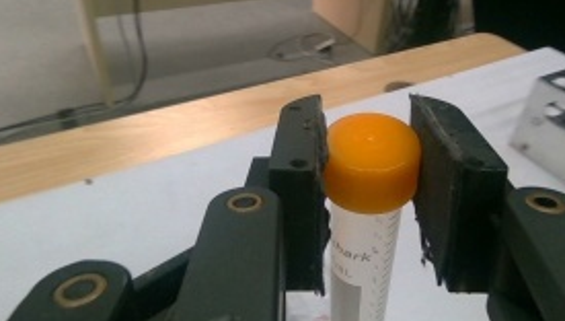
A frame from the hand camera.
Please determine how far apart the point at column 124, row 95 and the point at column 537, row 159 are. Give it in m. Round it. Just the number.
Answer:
1.5
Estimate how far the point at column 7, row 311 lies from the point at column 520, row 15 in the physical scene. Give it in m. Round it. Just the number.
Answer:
1.4
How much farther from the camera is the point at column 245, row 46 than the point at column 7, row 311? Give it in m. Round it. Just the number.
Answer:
1.7
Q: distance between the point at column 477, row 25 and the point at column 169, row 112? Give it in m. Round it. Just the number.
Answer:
1.3
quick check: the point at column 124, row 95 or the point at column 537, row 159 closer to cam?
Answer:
point at column 537, row 159
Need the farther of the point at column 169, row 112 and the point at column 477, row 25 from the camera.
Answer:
point at column 477, row 25
